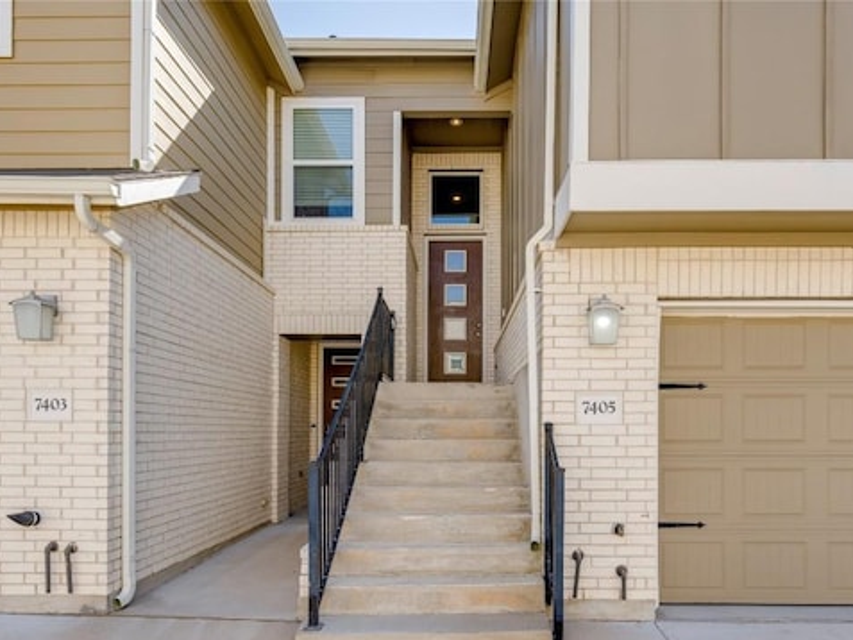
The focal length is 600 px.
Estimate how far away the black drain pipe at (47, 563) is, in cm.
405.1
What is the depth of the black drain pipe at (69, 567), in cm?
405.5
